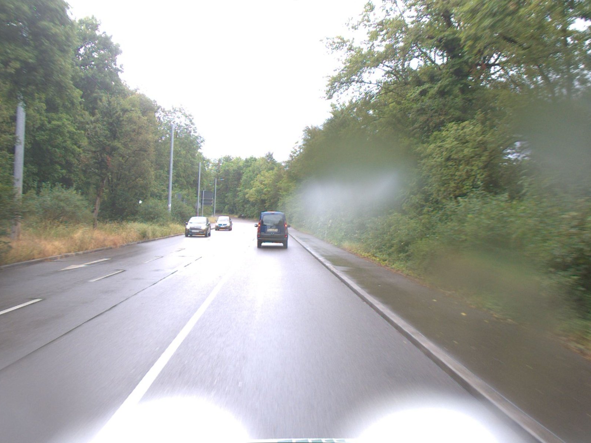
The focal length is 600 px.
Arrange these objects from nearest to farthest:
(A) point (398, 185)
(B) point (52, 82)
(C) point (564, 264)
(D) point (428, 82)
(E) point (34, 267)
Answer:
(C) point (564, 264)
(B) point (52, 82)
(E) point (34, 267)
(A) point (398, 185)
(D) point (428, 82)

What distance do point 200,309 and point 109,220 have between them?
80.4 ft

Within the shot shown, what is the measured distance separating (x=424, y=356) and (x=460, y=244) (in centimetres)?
694

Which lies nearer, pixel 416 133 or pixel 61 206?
pixel 416 133

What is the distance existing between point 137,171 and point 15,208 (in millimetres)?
18123

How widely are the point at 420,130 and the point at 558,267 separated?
34.5 feet

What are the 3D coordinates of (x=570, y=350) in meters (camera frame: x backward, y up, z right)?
(-7.07, -1.45, 3.25)

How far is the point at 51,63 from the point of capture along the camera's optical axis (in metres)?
13.8

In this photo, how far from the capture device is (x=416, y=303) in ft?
35.0

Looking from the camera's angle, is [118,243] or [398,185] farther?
[118,243]

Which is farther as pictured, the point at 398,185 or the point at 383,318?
the point at 398,185

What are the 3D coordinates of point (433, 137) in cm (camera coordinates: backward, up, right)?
(-1769, 238, 410)

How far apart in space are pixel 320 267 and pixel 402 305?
902cm

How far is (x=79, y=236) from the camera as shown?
23.4m

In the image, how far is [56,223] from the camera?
24680 millimetres

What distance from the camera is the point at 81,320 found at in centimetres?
861

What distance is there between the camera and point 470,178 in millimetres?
16244

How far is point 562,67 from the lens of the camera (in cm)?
1349

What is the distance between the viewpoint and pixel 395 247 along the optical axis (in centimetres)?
1926

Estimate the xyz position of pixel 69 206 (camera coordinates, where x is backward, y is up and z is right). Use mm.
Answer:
(-24332, 582, -9209)

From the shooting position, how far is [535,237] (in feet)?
32.3

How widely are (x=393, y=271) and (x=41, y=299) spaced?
9726 millimetres

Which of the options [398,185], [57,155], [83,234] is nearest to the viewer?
[398,185]
